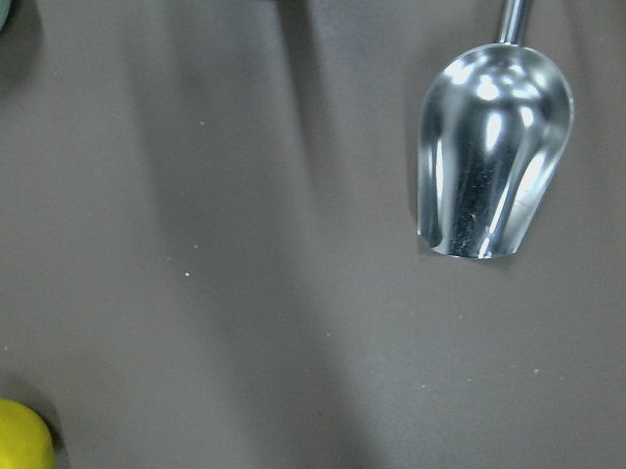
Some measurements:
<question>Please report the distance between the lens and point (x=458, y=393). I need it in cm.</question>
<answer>Approx. 36.2 centimetres</answer>
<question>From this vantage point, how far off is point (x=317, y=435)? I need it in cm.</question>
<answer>Approx. 37.4 centimetres</answer>
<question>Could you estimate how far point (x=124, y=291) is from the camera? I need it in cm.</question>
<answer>Approx. 38.0 centimetres</answer>
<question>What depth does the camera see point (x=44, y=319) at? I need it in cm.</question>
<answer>Approx. 38.7 centimetres</answer>
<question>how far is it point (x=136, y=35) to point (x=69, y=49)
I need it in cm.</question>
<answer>Approx. 5.5 centimetres</answer>
